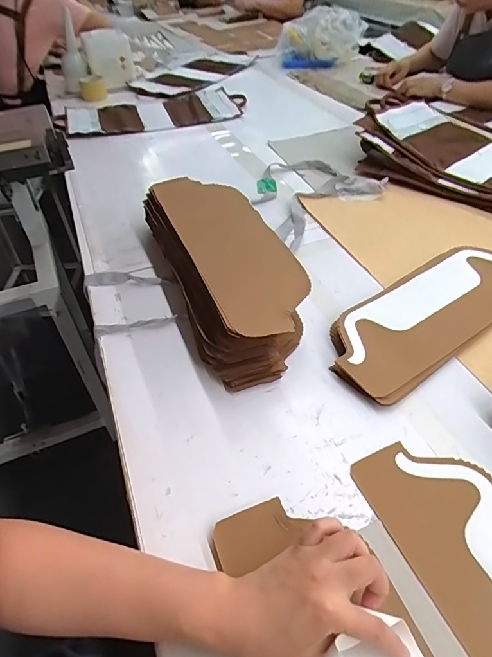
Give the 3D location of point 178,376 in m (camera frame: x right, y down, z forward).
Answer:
(-0.090, 0.064, 0.559)

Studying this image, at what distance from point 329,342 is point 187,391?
0.220m

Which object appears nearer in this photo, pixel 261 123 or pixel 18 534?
pixel 18 534

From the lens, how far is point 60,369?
1180 mm

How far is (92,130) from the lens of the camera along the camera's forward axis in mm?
1130

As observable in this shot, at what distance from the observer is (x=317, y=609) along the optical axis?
1.029 ft

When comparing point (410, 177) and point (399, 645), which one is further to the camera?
point (410, 177)

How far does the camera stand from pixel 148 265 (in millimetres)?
726

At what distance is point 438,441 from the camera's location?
483mm

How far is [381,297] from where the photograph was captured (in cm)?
63.4

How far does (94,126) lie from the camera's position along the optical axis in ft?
3.779

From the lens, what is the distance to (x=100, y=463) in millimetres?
1175

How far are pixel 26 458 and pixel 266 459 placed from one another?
91.4 centimetres

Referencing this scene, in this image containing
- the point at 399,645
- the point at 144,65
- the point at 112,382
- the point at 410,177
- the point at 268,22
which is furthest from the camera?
the point at 268,22

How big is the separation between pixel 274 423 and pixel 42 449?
0.886 m

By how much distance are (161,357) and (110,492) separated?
31.22 inches

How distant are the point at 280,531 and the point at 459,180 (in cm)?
79.7

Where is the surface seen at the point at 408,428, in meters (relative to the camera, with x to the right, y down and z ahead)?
(0.194, 0.119, 0.496)

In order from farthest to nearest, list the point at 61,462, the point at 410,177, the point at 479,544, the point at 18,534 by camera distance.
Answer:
the point at 61,462 → the point at 410,177 → the point at 479,544 → the point at 18,534

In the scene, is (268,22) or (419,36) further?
(268,22)

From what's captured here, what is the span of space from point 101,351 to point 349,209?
582 millimetres

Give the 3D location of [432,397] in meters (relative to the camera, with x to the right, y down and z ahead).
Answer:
(0.235, 0.087, 0.522)

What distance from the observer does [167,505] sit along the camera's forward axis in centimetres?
43.5
